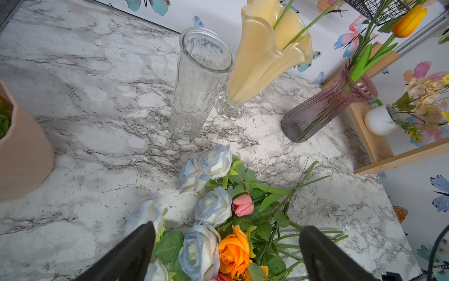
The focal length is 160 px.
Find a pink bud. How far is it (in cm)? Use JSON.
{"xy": [244, 205], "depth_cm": 27.8}
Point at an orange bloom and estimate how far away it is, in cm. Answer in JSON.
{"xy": [233, 250], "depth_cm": 23.0}
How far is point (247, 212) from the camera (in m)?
0.280
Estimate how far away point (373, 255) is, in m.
0.441
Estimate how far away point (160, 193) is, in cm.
29.7
